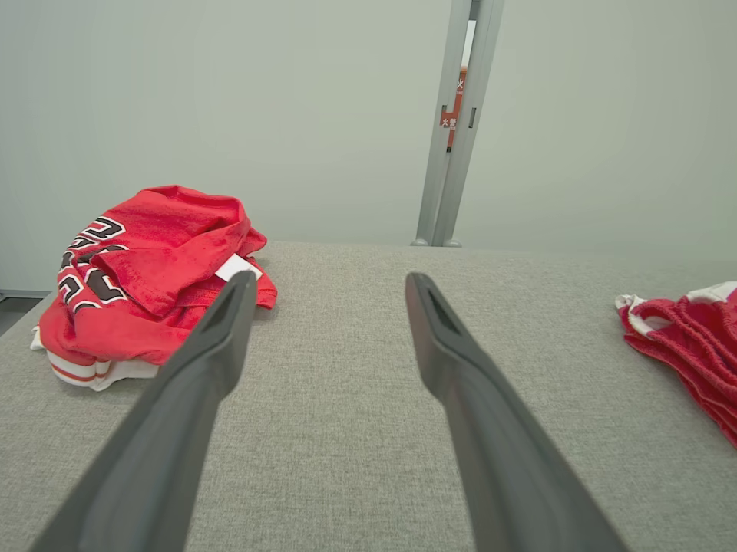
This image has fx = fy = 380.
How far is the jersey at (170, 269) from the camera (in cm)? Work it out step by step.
True span ≈ 20.6 cm
Edges: (30, 349), (251, 224)
Span in the image = √((251 − 30)² + (349 − 224)²) = 254 px
Distance = focal length × true span / span in the image = 380 × 20.6 / 254 = 30.8 cm
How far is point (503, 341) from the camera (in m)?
0.30
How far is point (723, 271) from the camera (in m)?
0.43
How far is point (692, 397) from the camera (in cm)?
24.9
